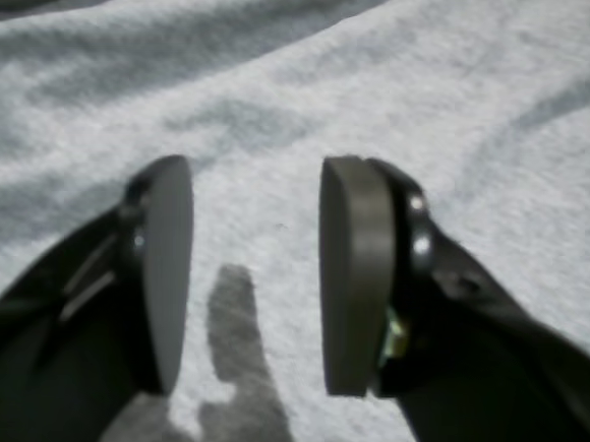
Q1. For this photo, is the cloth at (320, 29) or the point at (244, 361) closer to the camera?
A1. The point at (244, 361).

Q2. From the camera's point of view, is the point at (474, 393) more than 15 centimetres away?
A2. No.

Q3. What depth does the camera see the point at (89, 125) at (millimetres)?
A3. Approximately 245 millimetres.

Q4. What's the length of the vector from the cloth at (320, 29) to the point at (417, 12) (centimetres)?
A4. Approximately 4.7 centimetres.

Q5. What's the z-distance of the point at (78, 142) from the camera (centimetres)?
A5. Approximately 24.0 centimetres.

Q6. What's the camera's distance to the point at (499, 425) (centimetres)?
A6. Approximately 7.3 centimetres.

